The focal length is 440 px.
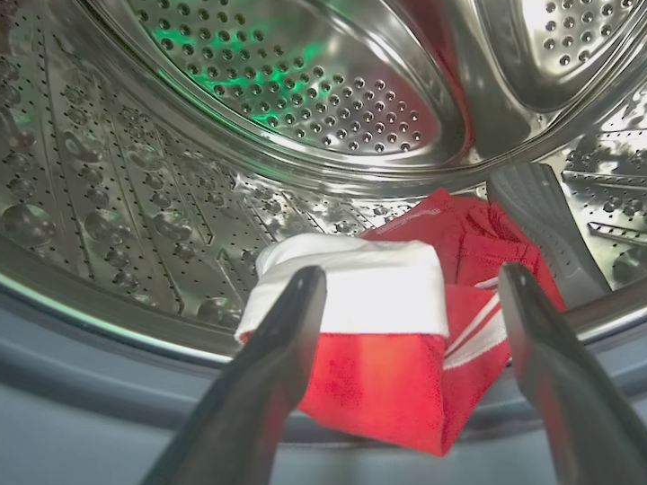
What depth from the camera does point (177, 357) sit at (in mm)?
190

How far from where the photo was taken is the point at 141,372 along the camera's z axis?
0.597ft

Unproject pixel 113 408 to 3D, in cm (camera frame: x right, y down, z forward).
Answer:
(-7.2, 5.8, 17.3)

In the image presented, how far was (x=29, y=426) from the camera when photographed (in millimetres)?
157

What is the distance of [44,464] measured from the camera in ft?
0.503

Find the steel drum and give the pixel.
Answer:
(269, 72)

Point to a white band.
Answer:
[378, 294]

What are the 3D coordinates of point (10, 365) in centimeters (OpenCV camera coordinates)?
(-10.0, 4.0, 16.3)

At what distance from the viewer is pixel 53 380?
168mm

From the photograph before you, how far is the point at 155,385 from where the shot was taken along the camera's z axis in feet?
0.593

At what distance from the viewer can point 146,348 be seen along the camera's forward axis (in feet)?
0.614

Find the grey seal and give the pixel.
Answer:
(15, 432)

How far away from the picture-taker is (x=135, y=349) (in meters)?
0.186
